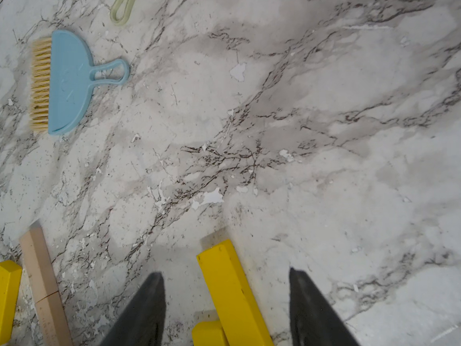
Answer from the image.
How far should the end effector advance along its axis to be level with the yellow block at (245, 328)?
=> About 6.2cm.
Estimate the left/right move needed to align the gripper with the blue brush at (65, 71).
=> It's 19.1cm to the left.
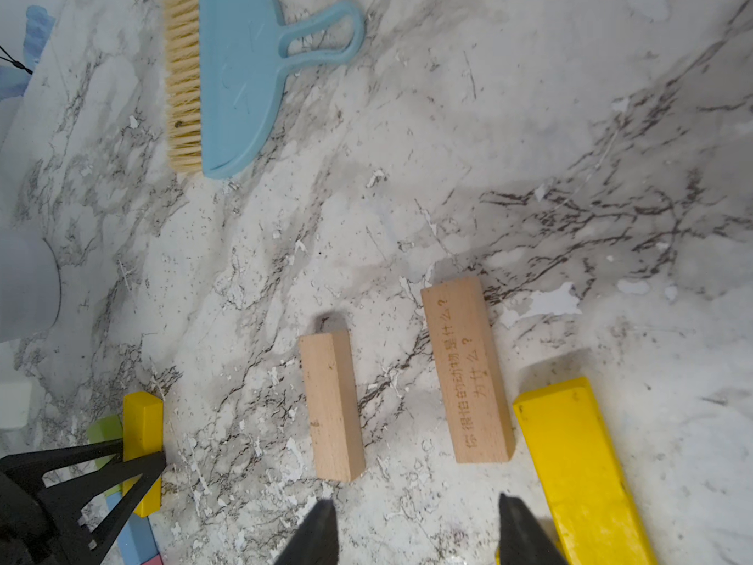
How far should the end effector advance along its axis to be level with the yellow block at (608, 552)?
=> About 2.5cm.
Estimate the left/right move needed to align the gripper with the blue block at (136, 542).
=> It's 22.9cm to the left.
